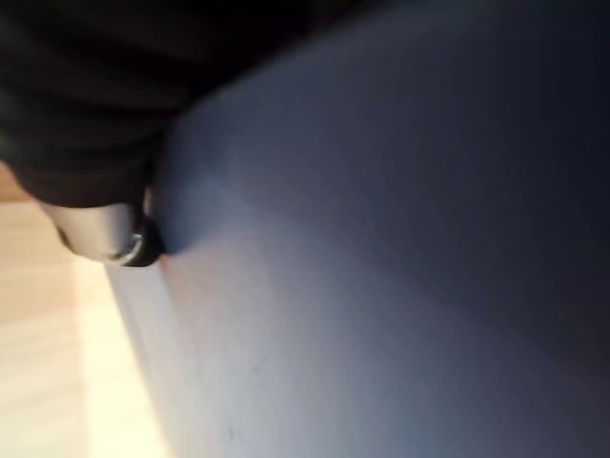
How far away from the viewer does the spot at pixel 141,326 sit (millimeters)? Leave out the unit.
150

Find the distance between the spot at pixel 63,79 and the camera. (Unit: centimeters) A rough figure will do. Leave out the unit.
5

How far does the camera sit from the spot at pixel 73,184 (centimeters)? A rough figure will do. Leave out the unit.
7

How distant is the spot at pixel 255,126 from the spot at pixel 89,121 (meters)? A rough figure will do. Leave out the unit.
0.03

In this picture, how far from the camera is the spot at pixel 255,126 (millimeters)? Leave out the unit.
54

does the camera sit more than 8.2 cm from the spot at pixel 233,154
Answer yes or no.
No

